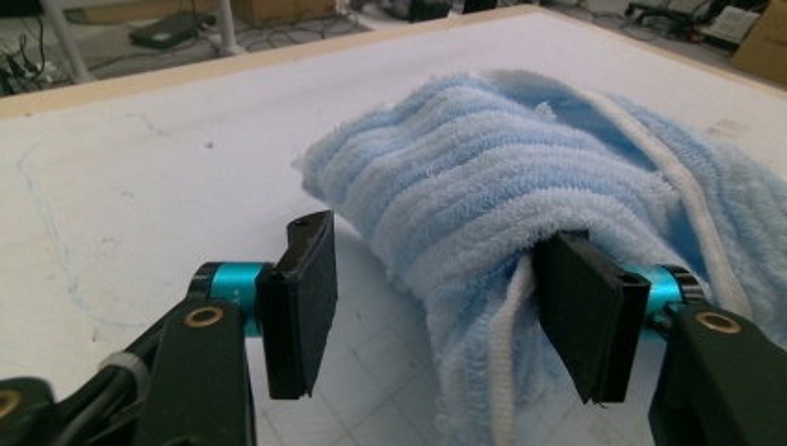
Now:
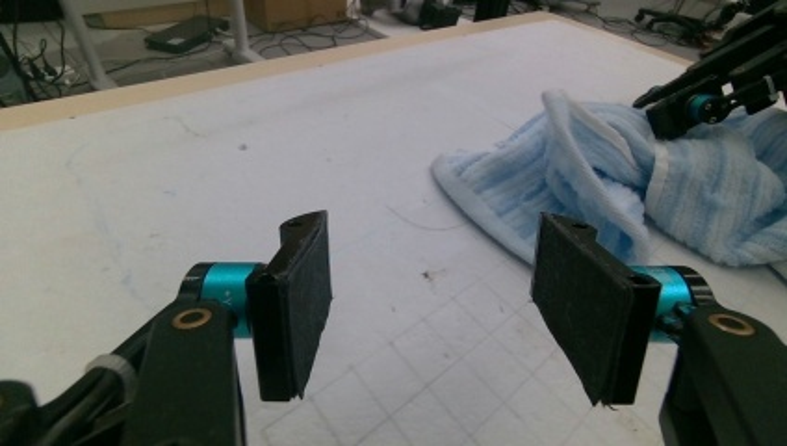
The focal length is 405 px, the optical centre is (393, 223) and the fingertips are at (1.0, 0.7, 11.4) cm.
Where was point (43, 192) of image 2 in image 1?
out of view
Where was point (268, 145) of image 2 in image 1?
[235, 143]
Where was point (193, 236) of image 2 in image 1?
[149, 241]
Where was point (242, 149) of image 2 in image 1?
[208, 147]
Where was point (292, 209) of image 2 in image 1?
[257, 210]
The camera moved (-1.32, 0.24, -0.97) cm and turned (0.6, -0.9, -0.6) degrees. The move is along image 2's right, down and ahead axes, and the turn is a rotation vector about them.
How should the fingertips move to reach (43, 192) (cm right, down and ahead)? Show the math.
In image 1: out of view, so can't triangulate
Depth by eye ≈ 22.2 cm
Right of the camera ≈ -19.5 cm
Down from the camera ≈ -1.7 cm
From the fingertips = (right, down, depth) - fingertips = (-19.5, -1.7, 22.2) - (1.0, 0.7, 11.4) = (-20.5, -2.4, 10.8) cm
Between the fingers? no
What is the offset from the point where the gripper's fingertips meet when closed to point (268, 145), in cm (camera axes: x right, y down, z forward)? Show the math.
In image 1: (235, 143)
Lens distortion: small
Without the rotation = (235, 143) rotated by (-0.6, 0.9, 0.6) degrees = (243, 146)
Disparity in x = 243 - 268 = -25 px
Pixels from centre = 243 - 393 = -150 px
Depth = (focal length · move right - pixels from centre · move ahead) / disparity = (405 · (-1.32) - (-150) · (-0.97)) / (-25) = (-534.6 - 145.5) / (-25) = -680.1 / (-25) = 27.2 cm
Right of the camera = (x - centre x) · depth / focal length = (268 - 393) · 27.2 / 405 = -8.4 cm
Down from the camera = (y - centre y) · depth / focal length = (145 - 223) · 27.2 / 405 = -5.2 cm
From the fingertips = (right, down, depth) - fingertips = (-8.4, -5.2, 27.2) - (1.0, 0.7, 11.4) = (-9.4, -5.9, 15.8) cm
Between the fingers? no
